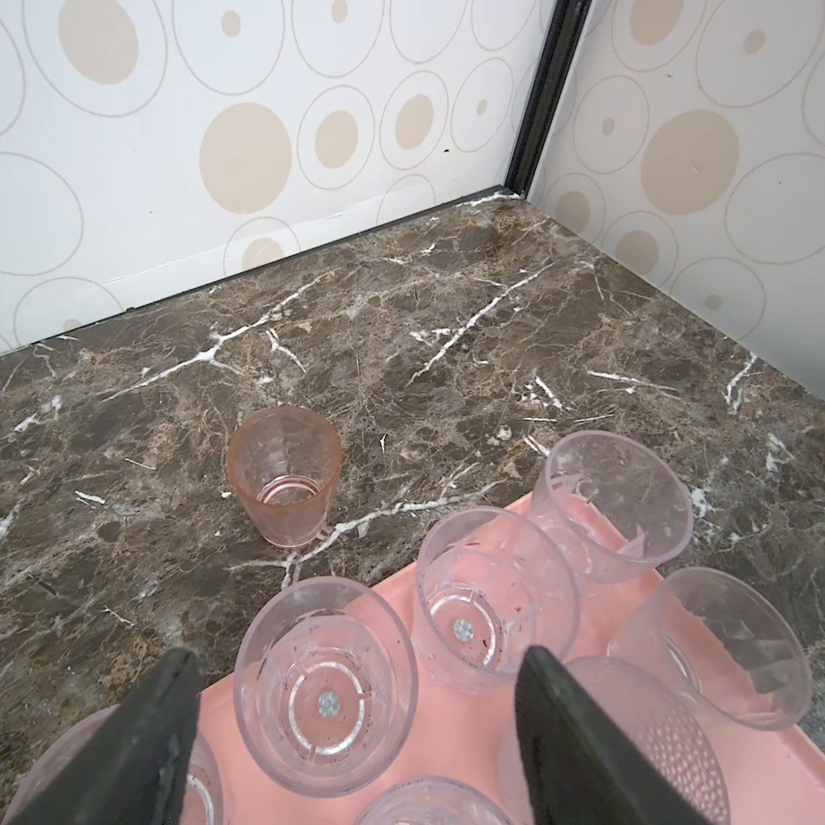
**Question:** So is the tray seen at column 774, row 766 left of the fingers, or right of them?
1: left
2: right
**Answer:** 2

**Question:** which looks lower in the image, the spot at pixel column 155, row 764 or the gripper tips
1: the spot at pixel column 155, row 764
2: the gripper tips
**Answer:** 1

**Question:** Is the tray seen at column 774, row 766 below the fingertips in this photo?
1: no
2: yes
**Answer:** 2

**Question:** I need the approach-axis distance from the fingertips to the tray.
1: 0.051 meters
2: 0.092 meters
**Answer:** 2

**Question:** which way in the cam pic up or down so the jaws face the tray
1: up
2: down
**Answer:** 2

